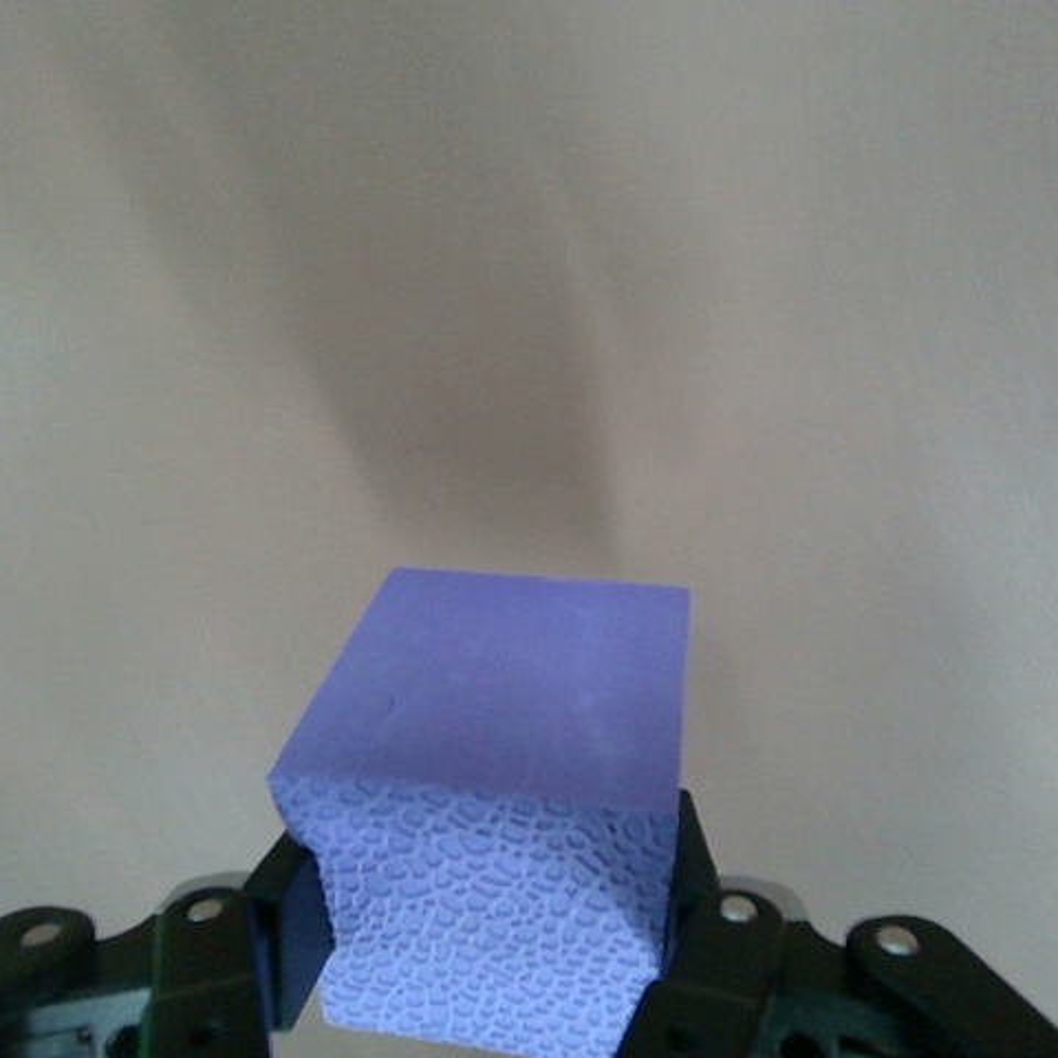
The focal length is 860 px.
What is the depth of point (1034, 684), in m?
0.236
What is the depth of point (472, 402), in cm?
24.4
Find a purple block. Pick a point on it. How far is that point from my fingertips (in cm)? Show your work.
Where the fingertips would meet: pixel (500, 861), depth ≈ 16.4 cm
Purple block: pixel (474, 776), depth ≈ 11.9 cm
Ahead = object depth - fingertip depth = 11.9 - 16.4 = -4.5 cm
Right of the fingertips ≈ -0.1 cm
Down from the fingertips ≈ -2.9 cm
Straight-line distance = √(ahead² + right² + down²) = √((-4.5)² + (-0.1)² + (-2.9)²) = 5.4 cm
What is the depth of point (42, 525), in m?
0.299
